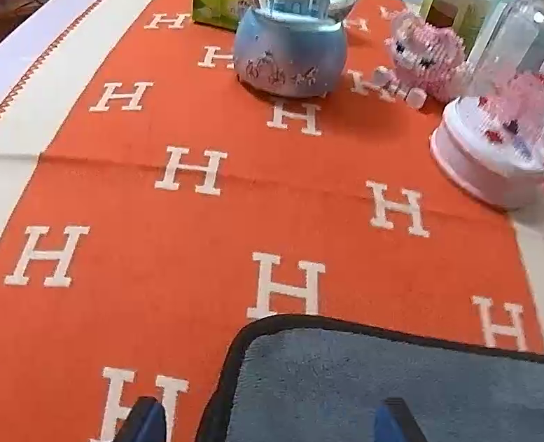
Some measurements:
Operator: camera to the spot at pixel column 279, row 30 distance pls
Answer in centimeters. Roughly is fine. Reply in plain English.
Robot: About 34cm from the camera.
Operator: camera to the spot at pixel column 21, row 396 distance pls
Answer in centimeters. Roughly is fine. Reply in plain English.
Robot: About 18cm from the camera.
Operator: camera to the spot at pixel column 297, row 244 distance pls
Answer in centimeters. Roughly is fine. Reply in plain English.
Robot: About 27cm from the camera.
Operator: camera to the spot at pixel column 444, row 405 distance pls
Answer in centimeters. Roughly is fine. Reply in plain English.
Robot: About 20cm from the camera.
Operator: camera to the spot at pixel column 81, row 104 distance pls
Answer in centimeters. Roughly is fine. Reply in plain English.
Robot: About 35cm from the camera.
